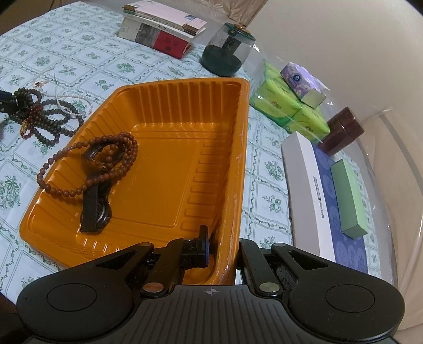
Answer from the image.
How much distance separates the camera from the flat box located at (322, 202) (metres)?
approx. 0.350 m
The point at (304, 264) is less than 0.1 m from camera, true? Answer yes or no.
yes
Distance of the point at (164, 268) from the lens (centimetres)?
approx. 6.8 cm
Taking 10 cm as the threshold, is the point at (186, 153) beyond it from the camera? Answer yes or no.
yes
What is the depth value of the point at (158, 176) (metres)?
approx. 0.229 m
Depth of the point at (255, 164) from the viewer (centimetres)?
approx. 38.5 cm
